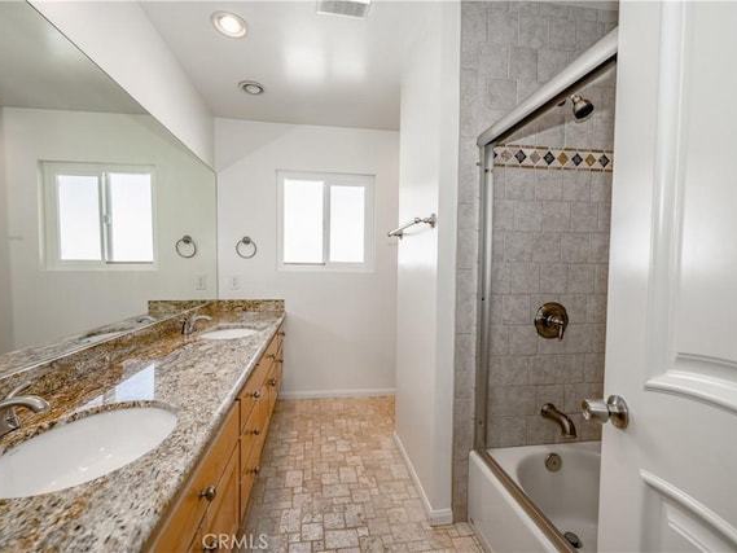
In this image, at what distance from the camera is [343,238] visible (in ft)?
9.42

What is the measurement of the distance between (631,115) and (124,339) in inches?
74.7

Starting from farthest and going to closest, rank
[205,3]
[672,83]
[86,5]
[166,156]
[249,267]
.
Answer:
[249,267], [166,156], [205,3], [86,5], [672,83]

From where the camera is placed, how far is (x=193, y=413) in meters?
0.84

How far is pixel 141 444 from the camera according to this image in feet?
2.67

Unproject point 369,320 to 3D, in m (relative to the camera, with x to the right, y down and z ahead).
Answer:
(0.00, 0.41, 2.86)

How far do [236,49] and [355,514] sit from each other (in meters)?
2.58

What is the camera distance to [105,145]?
1204mm

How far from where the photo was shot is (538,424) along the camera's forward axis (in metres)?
1.55

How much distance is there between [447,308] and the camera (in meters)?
1.43

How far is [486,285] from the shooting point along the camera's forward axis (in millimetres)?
1449

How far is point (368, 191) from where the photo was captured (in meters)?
2.86

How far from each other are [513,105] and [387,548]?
207 centimetres

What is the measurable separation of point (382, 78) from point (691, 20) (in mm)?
1780

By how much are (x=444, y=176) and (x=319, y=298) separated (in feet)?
5.64

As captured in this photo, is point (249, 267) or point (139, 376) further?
point (249, 267)

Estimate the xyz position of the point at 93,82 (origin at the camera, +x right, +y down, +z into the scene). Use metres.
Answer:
(-1.04, -0.74, 1.12)

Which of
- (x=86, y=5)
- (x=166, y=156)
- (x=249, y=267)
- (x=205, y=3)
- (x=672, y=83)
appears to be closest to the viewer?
(x=672, y=83)

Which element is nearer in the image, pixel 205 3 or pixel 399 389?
pixel 205 3

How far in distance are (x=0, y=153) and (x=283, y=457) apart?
1926mm

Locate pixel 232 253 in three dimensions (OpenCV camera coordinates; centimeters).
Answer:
(-119, -20, 261)

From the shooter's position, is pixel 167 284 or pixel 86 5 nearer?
pixel 86 5

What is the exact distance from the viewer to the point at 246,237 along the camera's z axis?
103 inches
